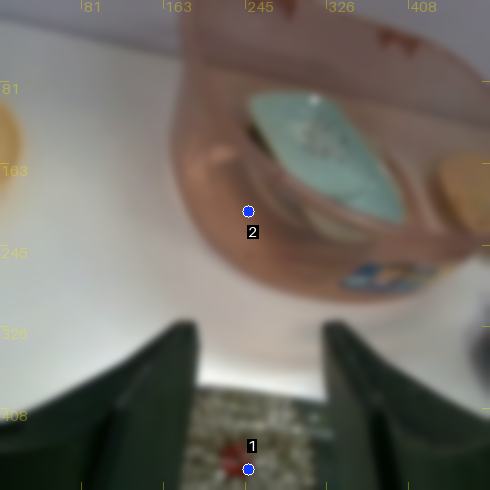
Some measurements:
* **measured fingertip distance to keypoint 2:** 31.5 cm
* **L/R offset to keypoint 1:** left: 1.7 cm
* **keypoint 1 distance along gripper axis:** 5.4 cm
